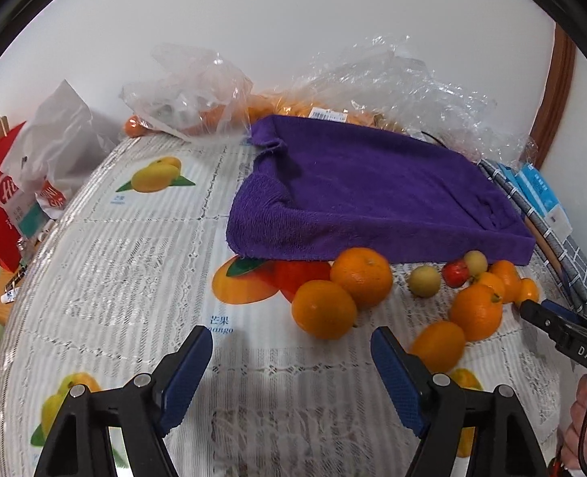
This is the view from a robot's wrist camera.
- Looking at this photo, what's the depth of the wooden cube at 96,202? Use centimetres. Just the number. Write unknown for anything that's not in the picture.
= unknown
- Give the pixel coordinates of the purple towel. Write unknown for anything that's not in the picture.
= 377,202
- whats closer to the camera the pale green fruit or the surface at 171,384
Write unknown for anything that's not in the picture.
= surface at 171,384
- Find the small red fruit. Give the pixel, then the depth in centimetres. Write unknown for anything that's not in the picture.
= 456,273, 16.8 centimetres
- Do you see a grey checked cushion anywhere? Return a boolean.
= False
